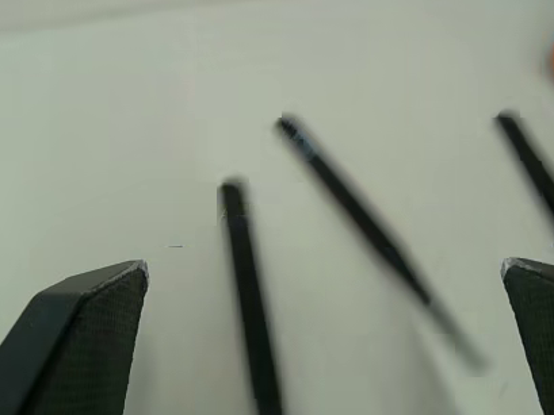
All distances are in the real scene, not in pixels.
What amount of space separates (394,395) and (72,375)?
0.094m

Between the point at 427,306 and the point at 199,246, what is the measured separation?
0.071 metres

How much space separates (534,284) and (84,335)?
0.072 m

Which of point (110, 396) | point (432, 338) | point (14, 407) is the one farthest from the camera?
point (432, 338)

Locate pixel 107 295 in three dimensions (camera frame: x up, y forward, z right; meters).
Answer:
(-0.013, 0.081, -0.026)

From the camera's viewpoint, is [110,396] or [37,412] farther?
[110,396]

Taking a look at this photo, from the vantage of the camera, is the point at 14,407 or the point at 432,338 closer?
the point at 14,407

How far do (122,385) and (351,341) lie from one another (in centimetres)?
7.5

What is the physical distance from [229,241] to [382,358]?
0.192 feet

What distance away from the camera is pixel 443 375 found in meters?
0.140

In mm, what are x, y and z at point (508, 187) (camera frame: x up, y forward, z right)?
(7, 185, 81)

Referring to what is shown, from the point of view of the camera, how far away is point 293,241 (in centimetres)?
16.9

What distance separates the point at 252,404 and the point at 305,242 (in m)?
0.055

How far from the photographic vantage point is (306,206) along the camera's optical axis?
179 millimetres

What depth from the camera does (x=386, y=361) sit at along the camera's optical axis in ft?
0.469

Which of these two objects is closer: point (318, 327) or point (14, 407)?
point (14, 407)

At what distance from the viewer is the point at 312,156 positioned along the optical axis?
193mm

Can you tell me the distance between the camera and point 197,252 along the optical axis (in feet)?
0.544

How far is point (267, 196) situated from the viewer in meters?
0.182

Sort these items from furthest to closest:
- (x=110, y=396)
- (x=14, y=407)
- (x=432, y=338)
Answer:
(x=432, y=338) → (x=110, y=396) → (x=14, y=407)

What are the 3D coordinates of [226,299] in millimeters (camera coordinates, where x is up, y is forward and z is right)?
(-27, 154, -15)

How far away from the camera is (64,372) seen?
0.064 m

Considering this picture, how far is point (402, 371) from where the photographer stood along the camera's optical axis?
14.1 centimetres
